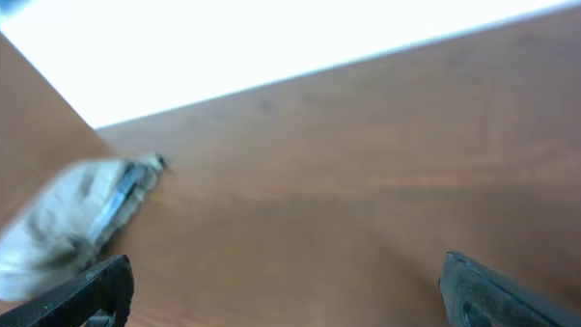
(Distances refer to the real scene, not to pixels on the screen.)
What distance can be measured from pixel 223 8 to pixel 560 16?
55.0cm

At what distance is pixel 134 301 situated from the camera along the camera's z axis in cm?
35.9

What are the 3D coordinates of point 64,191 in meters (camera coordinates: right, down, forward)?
(-0.444, 0.055, 0.599)

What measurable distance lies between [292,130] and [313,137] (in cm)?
5.0

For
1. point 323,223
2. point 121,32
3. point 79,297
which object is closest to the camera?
point 79,297

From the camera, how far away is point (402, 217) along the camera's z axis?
30.4 cm

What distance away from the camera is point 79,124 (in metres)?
0.983

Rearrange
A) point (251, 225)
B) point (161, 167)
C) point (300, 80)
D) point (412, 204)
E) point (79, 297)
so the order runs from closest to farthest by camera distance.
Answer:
point (79, 297)
point (412, 204)
point (251, 225)
point (161, 167)
point (300, 80)

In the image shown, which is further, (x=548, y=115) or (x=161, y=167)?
(x=161, y=167)

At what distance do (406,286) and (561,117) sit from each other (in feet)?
0.788

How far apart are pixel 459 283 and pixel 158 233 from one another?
42.7 centimetres

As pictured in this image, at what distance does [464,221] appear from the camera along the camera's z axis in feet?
0.905

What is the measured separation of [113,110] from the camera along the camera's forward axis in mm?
930

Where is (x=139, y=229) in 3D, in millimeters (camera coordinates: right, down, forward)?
(-228, 99, 466)

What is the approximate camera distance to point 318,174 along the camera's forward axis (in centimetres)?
40.1

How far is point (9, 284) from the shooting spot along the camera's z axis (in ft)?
1.480

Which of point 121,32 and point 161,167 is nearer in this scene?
point 161,167

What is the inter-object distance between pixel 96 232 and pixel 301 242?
0.324 metres

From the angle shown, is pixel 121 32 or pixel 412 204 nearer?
pixel 412 204

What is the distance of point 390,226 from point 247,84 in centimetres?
52.5

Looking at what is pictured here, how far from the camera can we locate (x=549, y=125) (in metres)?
0.316

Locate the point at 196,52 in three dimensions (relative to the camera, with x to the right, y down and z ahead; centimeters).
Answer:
(-21.3, -25.2, 70.5)

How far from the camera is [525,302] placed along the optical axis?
0.065m
